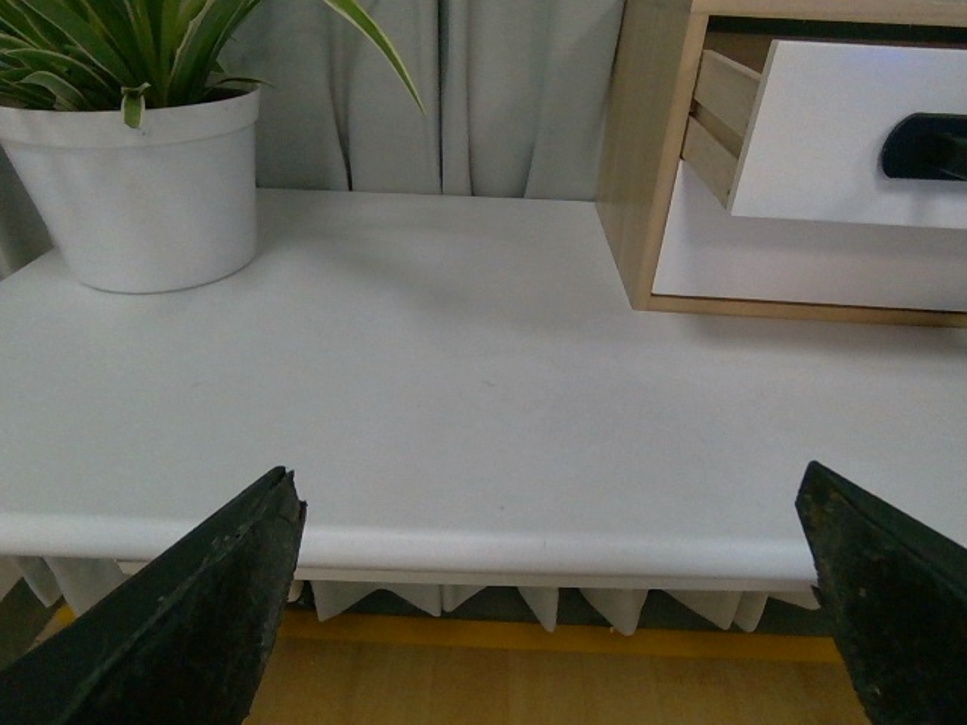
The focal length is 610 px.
1. fingertips to the white plant pot @ (144, 189) under 80 cm?
yes
